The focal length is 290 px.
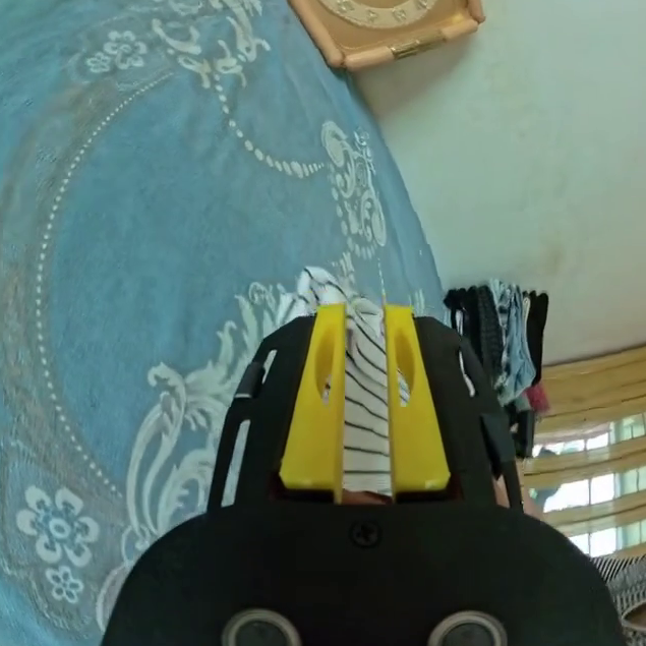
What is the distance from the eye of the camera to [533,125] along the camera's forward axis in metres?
0.53

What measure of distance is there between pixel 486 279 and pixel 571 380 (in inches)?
51.18

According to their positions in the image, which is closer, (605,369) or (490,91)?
(490,91)

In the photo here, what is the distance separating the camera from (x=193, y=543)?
4.7cm

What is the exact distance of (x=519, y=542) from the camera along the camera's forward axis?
1.51 inches

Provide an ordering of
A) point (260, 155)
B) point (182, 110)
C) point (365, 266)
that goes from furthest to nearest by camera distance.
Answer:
point (365, 266) > point (260, 155) > point (182, 110)

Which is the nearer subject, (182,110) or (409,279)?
(182,110)

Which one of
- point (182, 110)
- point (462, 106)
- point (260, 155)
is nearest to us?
point (182, 110)

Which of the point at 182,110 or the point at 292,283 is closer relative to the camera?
the point at 182,110

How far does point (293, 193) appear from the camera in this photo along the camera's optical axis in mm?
291

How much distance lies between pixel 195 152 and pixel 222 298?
0.11m

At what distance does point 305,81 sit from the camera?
34.2 cm

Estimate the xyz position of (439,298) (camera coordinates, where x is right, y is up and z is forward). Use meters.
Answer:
(0.439, 0.093, 1.015)

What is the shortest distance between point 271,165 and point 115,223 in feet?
0.58

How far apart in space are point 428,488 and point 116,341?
152 millimetres

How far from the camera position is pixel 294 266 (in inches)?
10.96

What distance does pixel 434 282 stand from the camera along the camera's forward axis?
3.162ft

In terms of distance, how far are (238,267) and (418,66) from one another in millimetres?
704

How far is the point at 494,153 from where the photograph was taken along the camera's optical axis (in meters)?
0.64

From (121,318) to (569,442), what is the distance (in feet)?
7.60

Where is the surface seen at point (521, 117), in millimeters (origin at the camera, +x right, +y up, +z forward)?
(514, 561, 524)

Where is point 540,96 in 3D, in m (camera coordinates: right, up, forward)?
(0.542, 0.599, 0.452)

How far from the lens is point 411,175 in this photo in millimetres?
768
